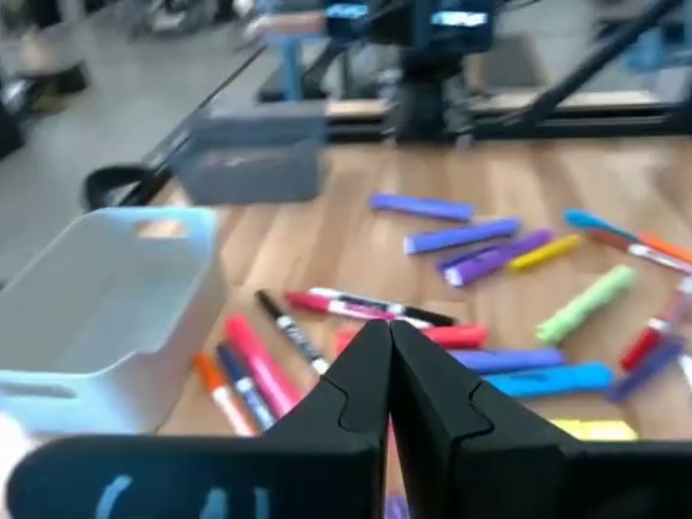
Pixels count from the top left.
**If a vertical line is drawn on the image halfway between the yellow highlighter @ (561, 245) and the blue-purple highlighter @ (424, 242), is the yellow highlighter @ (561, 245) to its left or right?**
right

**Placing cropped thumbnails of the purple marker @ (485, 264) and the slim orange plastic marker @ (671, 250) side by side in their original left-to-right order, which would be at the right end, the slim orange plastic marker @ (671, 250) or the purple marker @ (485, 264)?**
the slim orange plastic marker

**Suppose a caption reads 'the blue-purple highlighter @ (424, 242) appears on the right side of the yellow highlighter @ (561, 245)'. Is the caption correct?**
no

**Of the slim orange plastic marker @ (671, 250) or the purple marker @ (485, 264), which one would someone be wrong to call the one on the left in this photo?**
the slim orange plastic marker

